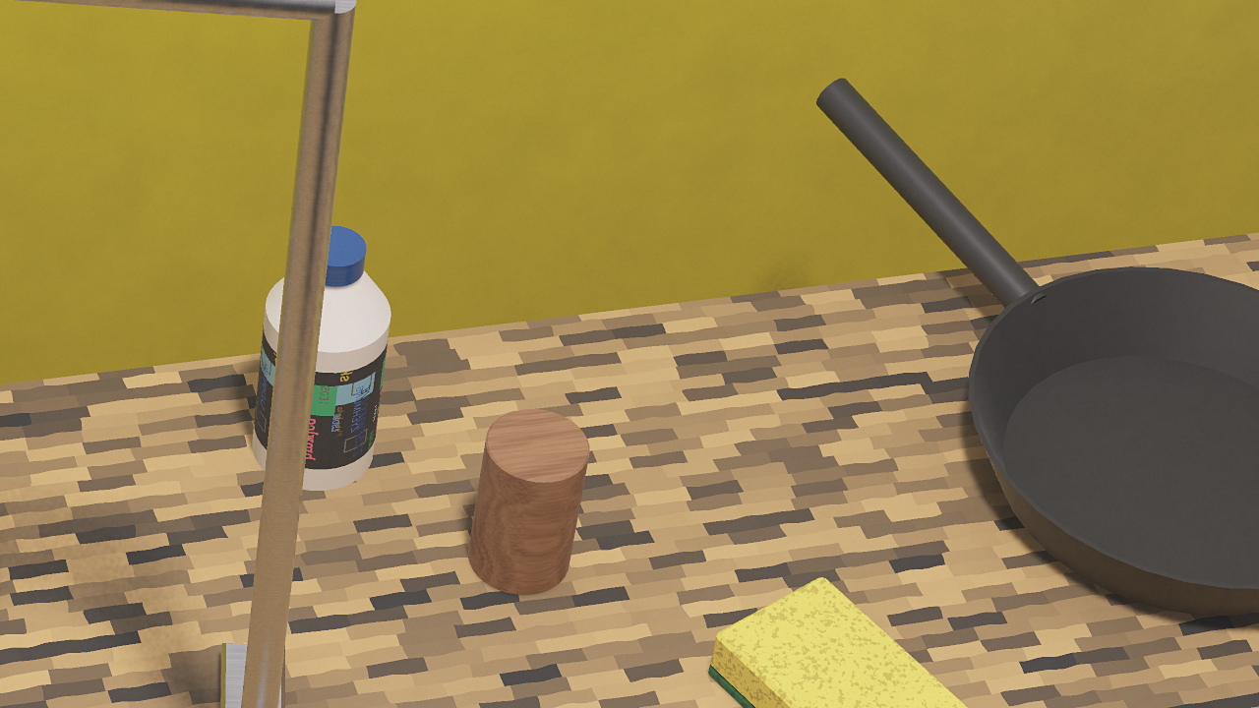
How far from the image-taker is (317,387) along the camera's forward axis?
1.800m

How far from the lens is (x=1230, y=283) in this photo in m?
1.996

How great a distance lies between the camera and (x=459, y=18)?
2.135m

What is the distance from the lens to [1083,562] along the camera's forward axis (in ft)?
6.097

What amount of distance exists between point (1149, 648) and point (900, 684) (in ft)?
0.508

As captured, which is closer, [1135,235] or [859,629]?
[859,629]

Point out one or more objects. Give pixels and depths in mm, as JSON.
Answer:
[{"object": "cylinder", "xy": [528, 501], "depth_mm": 1769}]

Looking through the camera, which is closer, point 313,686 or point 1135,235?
point 313,686

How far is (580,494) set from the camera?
1789 millimetres

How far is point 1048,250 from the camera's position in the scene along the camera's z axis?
2.437m

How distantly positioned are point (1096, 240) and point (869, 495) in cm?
59.4

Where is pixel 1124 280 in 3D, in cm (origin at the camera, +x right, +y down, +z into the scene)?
(26.8, -4.0, 199.3)

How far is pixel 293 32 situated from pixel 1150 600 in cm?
59.9

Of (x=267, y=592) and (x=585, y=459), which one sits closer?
(x=267, y=592)

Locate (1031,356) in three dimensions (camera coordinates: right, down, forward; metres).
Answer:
(0.215, 0.001, 1.970)

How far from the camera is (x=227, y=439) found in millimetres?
1866

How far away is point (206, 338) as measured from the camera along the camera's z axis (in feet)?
7.370

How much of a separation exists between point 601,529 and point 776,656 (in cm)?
13.5
